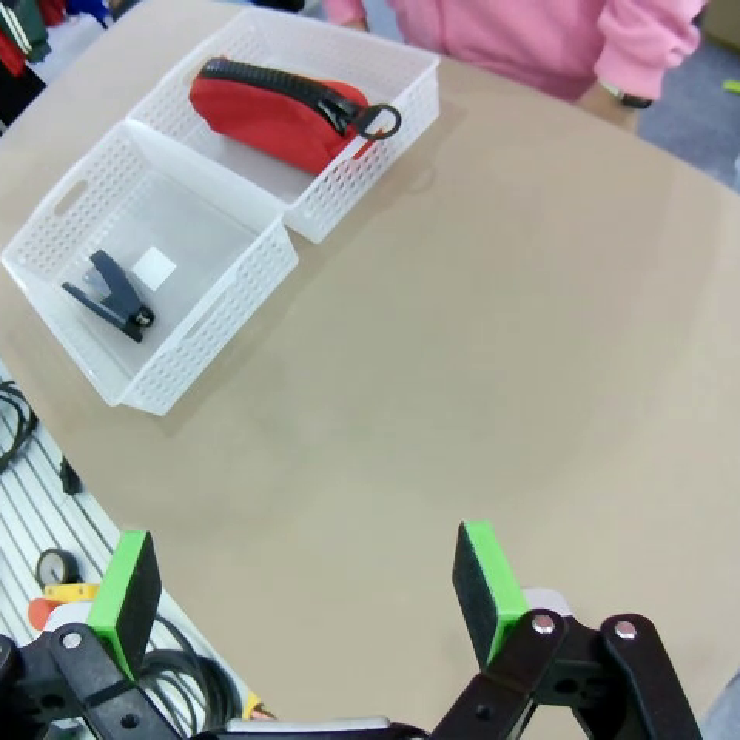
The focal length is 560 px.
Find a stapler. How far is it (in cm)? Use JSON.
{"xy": [108, 299], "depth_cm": 54.1}
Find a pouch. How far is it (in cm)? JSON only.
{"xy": [278, 110], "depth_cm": 47.9}
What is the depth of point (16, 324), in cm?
62.8
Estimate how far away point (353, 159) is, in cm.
44.9
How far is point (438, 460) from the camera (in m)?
0.405
